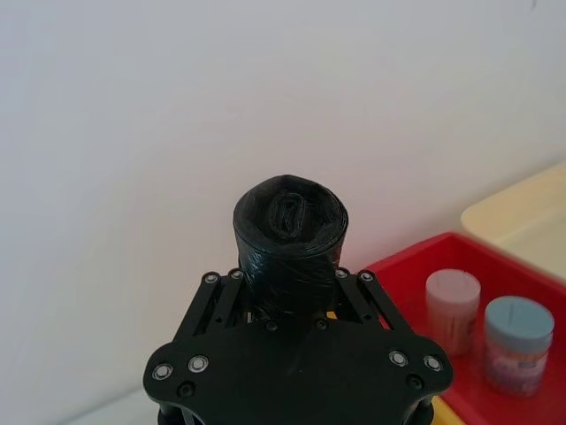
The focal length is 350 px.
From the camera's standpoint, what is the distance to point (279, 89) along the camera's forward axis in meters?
0.370

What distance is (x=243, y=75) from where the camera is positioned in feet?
1.150

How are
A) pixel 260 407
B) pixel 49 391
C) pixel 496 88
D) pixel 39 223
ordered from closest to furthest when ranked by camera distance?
pixel 260 407
pixel 39 223
pixel 49 391
pixel 496 88

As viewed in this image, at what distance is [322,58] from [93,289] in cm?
34.8

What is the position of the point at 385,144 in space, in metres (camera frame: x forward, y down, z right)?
(0.444, -0.091, 0.129)

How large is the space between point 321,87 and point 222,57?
113mm

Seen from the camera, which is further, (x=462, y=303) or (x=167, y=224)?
(x=167, y=224)

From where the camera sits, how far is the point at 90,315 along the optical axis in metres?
0.378

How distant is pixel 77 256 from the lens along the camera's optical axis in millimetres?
351

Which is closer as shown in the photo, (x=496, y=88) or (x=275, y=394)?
(x=275, y=394)

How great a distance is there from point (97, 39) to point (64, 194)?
0.143 meters

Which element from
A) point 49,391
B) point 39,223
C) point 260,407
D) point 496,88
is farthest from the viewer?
point 496,88

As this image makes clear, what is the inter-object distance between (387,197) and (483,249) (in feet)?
0.432

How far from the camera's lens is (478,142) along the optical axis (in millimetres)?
504

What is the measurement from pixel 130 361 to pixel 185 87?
32.2 centimetres

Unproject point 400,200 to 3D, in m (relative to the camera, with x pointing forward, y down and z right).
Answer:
(0.487, -0.022, 0.163)

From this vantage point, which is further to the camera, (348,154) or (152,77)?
(348,154)

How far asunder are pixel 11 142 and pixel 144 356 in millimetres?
271

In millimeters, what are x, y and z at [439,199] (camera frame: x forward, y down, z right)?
(515, -25, 232)

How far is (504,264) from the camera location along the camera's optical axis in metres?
0.381

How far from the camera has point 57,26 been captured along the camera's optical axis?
0.283m

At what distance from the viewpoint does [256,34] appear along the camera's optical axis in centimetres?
34.2

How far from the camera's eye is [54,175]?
0.319 metres
